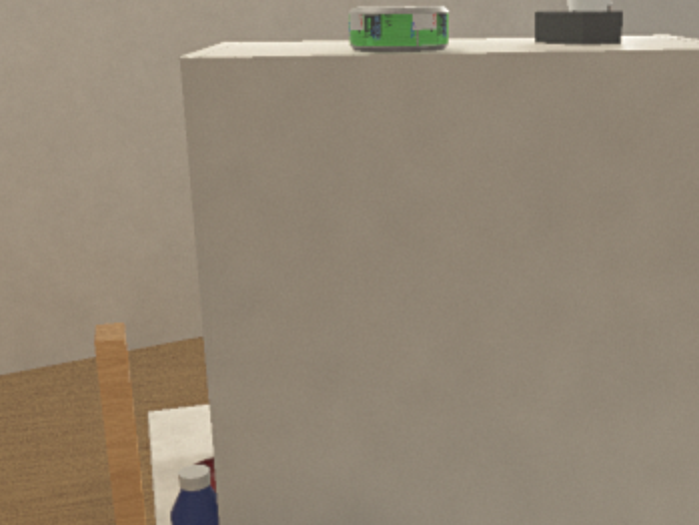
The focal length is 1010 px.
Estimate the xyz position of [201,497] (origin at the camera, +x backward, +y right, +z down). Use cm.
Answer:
(-99.3, -14.3, 22.9)

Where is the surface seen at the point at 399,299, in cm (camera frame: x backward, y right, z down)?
(-86.5, 4.3, 3.2)

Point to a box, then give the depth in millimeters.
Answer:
[579, 27], 887 millimeters

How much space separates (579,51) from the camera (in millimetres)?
809

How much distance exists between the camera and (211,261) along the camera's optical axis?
861mm

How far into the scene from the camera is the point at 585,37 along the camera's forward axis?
888 mm

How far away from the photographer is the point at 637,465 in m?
0.900

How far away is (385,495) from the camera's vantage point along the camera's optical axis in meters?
0.913

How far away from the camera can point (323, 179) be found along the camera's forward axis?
84.1 centimetres

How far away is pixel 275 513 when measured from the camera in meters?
0.919

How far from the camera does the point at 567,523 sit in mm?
917
